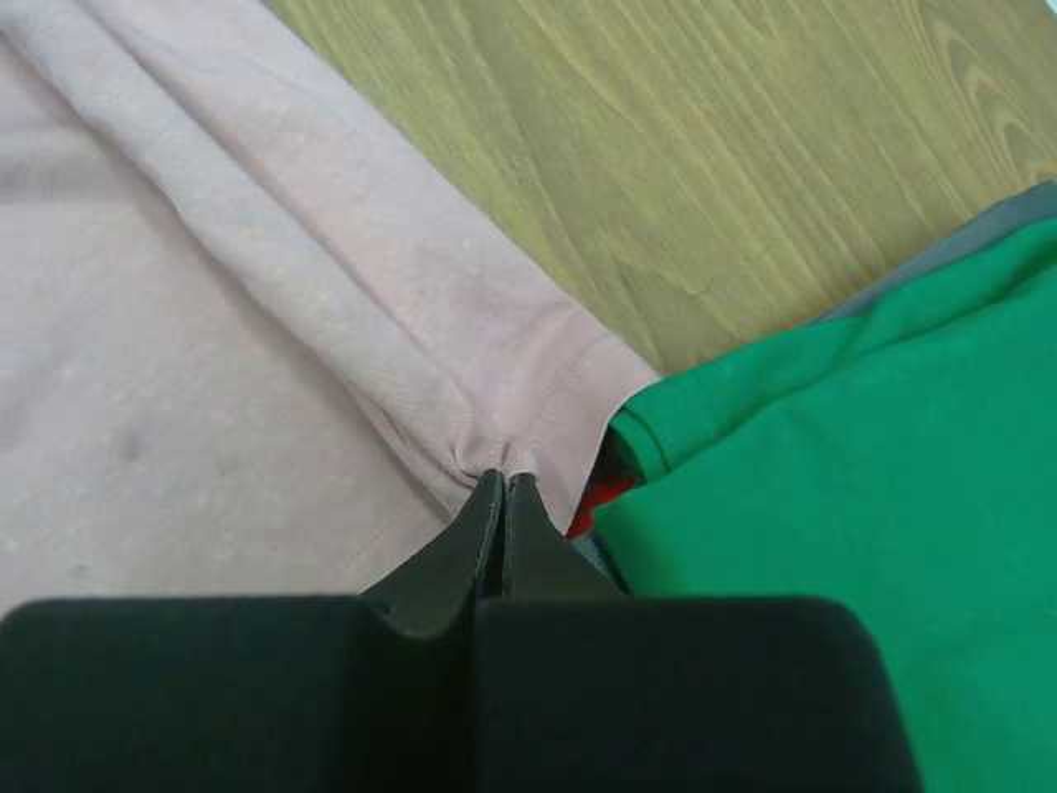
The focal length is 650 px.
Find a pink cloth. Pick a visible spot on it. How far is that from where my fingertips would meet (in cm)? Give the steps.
Where the fingertips would meet: at (506, 486), depth ≈ 14.9 cm
Pink cloth: at (189, 453), depth ≈ 17.1 cm
Ahead = object depth − fingertip depth = 17.1 − 14.9 = 2.2 cm
Right of the fingertips ≈ -8.5 cm
Down from the fingertips ≈ -0.5 cm
Straight-line distance = √(ahead² + right² + down²) = √(2.2² + (-8.5)² + (-0.5)²) = 8.8 cm
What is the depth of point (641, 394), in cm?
15.4
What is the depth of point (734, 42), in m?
0.238
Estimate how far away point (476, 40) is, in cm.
21.5
